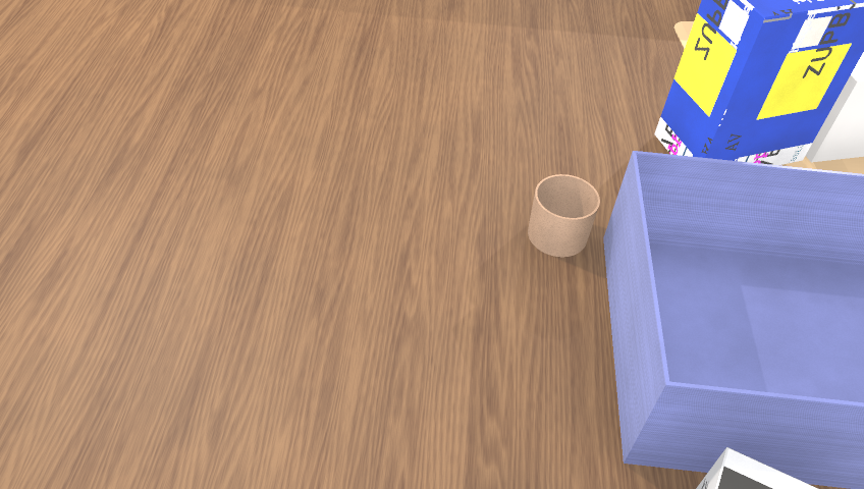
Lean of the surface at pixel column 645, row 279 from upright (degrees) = 1
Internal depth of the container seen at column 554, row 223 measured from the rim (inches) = 1.4
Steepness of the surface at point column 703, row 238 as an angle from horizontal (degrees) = 90
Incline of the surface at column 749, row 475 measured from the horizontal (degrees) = 0
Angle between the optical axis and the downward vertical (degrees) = 43
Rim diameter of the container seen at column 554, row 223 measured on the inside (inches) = 1.6
